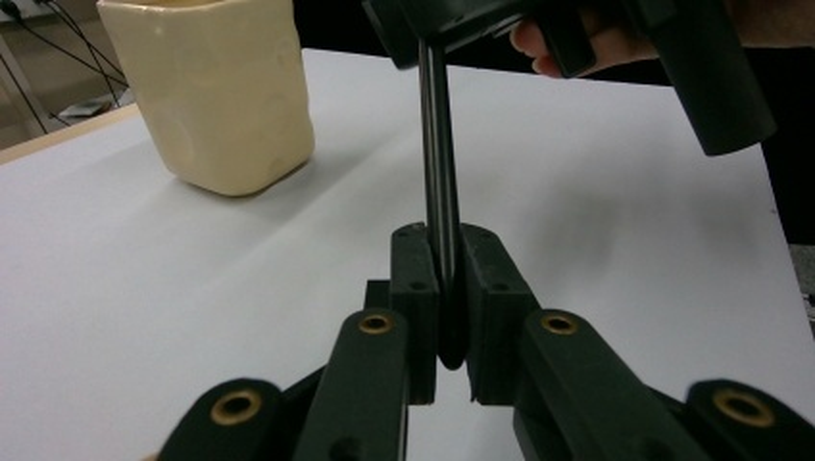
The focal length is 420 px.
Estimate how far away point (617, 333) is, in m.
0.179
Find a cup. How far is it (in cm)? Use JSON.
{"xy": [208, 52], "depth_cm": 20.9}
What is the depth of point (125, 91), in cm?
136.5
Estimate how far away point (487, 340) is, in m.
0.077
